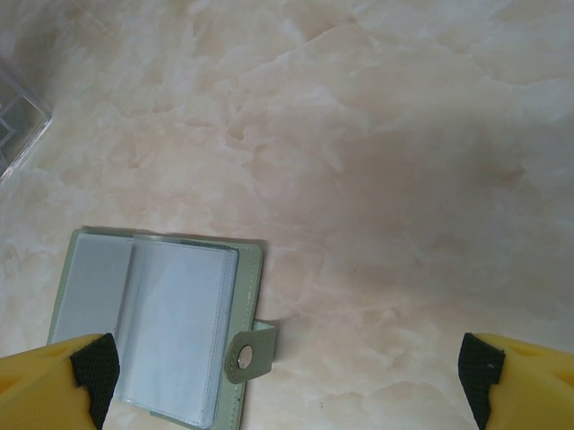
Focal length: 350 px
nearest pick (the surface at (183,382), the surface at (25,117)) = The surface at (183,382)
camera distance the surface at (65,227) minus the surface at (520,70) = 10 cm
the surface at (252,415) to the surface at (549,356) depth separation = 11 cm
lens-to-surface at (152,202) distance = 24 cm
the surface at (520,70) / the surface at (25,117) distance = 37 cm
